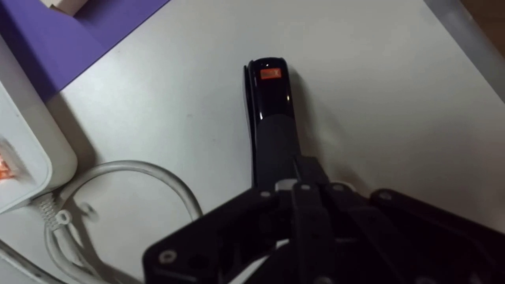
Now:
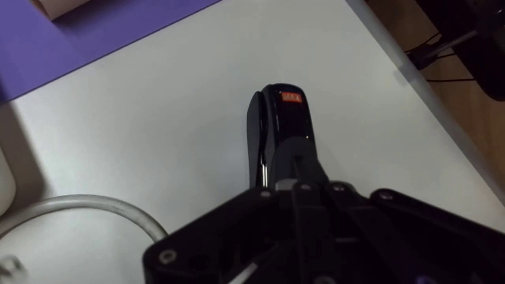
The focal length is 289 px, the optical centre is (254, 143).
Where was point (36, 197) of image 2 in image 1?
[92, 162]
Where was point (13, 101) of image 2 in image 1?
[61, 92]
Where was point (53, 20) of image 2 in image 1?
[73, 16]
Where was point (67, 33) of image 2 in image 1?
[87, 24]
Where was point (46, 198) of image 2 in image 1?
[98, 164]
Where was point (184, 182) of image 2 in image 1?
[199, 146]
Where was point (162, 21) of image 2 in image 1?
out of view
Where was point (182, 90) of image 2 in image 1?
[189, 64]
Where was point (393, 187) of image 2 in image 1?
[404, 140]
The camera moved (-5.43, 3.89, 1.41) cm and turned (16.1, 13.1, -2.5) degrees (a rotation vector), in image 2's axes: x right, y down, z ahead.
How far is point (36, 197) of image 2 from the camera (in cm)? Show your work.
In image 1: (92, 162)
Lens distortion: small
With the camera's turn undone = (92, 162) rotated by (-16.1, -13.1, 2.5) degrees = (-28, 249)
Shift in x = -28 - 36 = -64 px
Pixels from centre = -28 - 254 = -282 px
Depth = (focal length · move right - pixels from centre · move ahead) / shift = (289 · (-5.43) - (-282) · 1.41) / (-64) = (-1569.27 - (-397.62)) / (-64) = -1171.65 / (-64) = 18.3 cm
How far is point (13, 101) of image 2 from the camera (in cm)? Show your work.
In image 1: (61, 92)
Lens distortion: small
With the camera's turn undone = (61, 92) rotated by (-16.1, -13.1, 2.5) degrees = (-48, 160)
Shift in x = -48 - 13 = -61 px
Pixels from centre = -48 - 254 = -302 px
Depth = (focal length · move right - pixels from centre · move ahead) / shift = (289 · (-5.43) - (-302) · 1.41) / (-61) = (-1569.27 - (-425.82)) / (-61) = -1143.45 / (-61) = 18.7 cm
